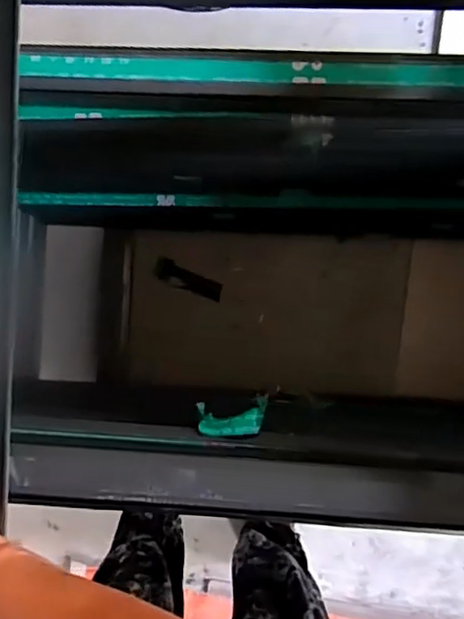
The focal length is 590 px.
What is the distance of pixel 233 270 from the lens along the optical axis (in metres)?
1.332

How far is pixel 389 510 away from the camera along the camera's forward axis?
0.542 metres

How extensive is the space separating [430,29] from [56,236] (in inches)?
37.47

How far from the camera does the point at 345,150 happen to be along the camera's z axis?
883mm

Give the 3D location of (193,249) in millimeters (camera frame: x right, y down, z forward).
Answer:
(-95, -135, 1323)

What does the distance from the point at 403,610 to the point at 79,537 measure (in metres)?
0.717

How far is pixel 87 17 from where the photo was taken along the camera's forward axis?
4.529 feet

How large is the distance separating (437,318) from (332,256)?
25.4 cm

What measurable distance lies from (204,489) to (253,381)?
0.864m

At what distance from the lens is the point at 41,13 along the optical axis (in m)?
1.340

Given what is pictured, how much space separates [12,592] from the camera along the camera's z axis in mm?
408

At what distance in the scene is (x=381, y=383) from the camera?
138.7 centimetres

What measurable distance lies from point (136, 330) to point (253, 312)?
0.272m

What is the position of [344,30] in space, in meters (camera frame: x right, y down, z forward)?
(0.248, -0.638, 1.366)

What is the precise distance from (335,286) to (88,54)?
0.890 m

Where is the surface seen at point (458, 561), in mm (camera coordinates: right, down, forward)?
(480, 544, 1355)

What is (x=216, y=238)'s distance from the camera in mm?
1321

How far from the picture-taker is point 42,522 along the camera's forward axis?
1.319m
